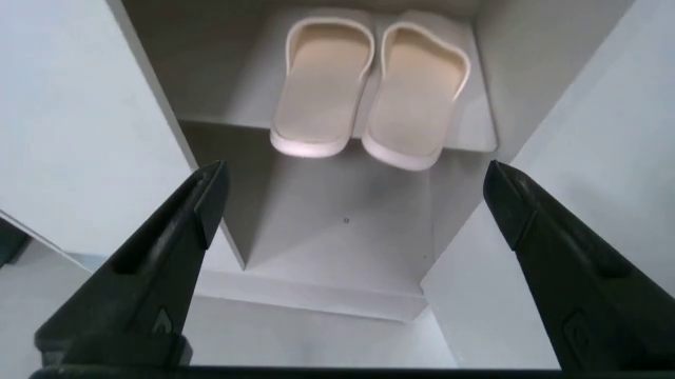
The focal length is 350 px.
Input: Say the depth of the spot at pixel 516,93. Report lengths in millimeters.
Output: Roughly 289 mm from the viewpoint.
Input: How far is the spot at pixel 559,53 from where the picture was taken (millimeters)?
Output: About 231 mm from the camera.
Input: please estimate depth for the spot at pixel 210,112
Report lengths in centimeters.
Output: The depth is 32.3 cm.
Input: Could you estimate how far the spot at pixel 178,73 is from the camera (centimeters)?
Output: It's roughly 34.9 cm from the lens.
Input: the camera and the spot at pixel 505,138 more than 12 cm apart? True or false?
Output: true
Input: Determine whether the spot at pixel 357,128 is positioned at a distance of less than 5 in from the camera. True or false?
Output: false
